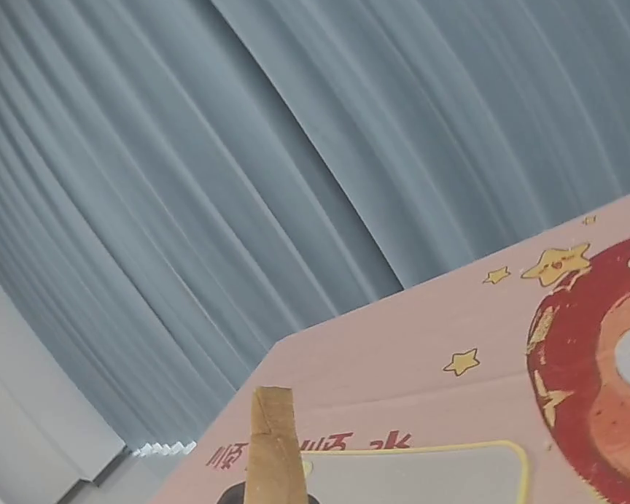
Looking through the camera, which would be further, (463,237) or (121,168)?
(121,168)

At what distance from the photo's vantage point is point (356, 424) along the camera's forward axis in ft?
1.166

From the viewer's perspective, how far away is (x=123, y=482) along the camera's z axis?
8.029 ft

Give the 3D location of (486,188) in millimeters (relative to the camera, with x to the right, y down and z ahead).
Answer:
(456, -174, 973)

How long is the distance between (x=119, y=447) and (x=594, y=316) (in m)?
3.614

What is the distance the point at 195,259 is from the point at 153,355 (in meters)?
0.811

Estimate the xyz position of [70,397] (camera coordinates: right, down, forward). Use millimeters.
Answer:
(-2099, 1220, 2700)

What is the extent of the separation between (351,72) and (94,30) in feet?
3.251

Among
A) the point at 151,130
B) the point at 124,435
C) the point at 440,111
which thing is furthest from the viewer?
the point at 124,435

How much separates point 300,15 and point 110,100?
2.699 ft

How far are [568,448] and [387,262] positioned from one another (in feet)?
3.106

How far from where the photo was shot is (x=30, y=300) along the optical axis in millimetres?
2392

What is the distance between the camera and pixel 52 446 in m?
2.503

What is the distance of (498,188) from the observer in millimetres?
946

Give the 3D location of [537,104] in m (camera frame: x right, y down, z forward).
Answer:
(0.522, -0.351, 0.808)

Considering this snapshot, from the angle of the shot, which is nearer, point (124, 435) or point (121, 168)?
point (121, 168)

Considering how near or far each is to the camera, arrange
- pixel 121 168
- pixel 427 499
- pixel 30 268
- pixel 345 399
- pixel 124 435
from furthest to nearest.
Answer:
pixel 124 435 > pixel 30 268 > pixel 121 168 > pixel 345 399 > pixel 427 499

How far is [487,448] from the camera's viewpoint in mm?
234

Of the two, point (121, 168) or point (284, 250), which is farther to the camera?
point (121, 168)

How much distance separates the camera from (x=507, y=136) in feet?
2.831

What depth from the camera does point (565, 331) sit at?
0.961 feet

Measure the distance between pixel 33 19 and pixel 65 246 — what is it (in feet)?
3.832

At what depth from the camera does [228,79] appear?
106.2 cm
